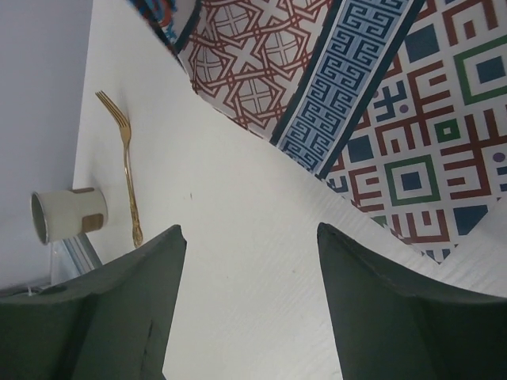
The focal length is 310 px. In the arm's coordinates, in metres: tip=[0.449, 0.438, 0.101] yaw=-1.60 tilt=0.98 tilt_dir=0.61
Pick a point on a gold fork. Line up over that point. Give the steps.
Gold fork: at (125, 131)
Going straight down, the gripper lands at: (332, 206)
Offset right in the picture ≈ -0.288 m
Offset up in the picture ≈ 0.061 m
Picture right, in the arm's axes = (cos(yaw), sin(yaw)) = (cos(-1.60), sin(-1.60)) = (-0.029, -1.000)
Picture up, in the arm's axes = (-sin(yaw), cos(yaw)) = (1.000, -0.029)
Move = offset right × picture right + offset up × picture up = -0.288 × (-0.029, -1.000) + 0.061 × (1.000, -0.029) = (0.069, 0.286) m
Target = tip + move = (0.449, 0.438) + (0.069, 0.286) = (0.518, 0.724) m
Distance to move = √(0.069² + 0.286²) = 0.294 m
Lined up to begin with (within 0.02 m)? 0.294 ≥ 0.02, so no
